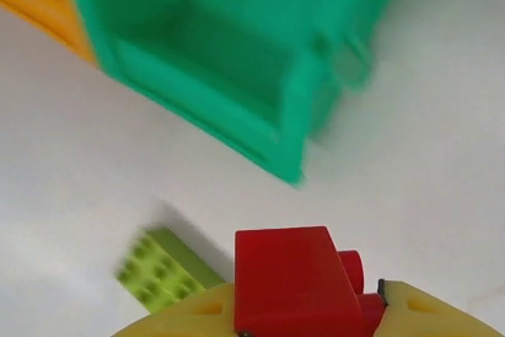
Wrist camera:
Align with the green bin @ [216, 79]: left or right?
left
Give me the fingertip distance to the held brick @ [296, 313]. Roughly is fine.
~2 centimetres
Still short of the green bin @ [216, 79] after the jaws advance 7 centimetres straight ahead? Answer yes or no.
yes
